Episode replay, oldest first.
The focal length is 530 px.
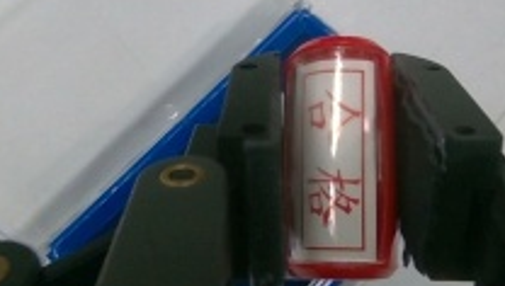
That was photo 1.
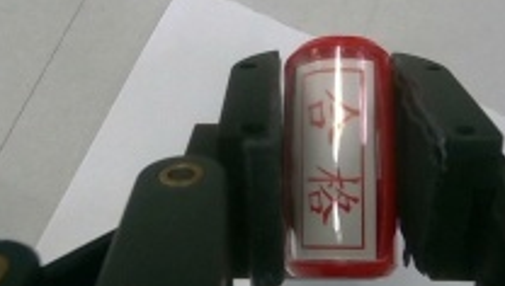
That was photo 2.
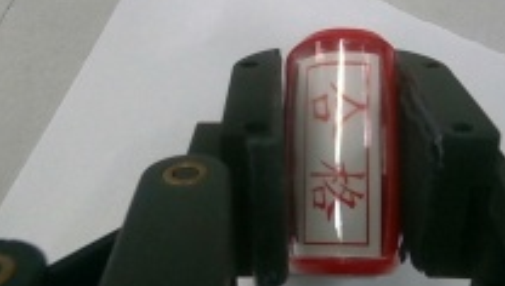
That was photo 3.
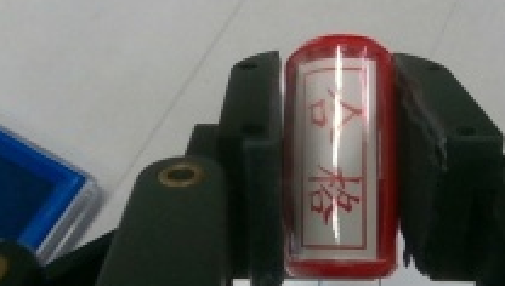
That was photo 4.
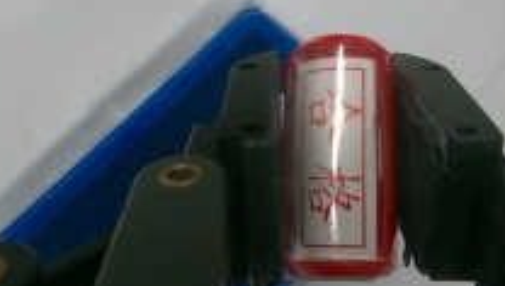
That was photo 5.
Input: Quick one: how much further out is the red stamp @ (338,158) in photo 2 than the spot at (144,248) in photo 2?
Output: Something like 3.3 cm.
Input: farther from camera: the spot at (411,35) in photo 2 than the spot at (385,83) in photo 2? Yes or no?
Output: yes
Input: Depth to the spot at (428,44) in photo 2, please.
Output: About 17.4 cm from the camera.
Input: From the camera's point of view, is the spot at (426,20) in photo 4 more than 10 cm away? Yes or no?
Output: yes
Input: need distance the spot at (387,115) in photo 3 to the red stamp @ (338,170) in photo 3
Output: They're about 1.5 cm apart.
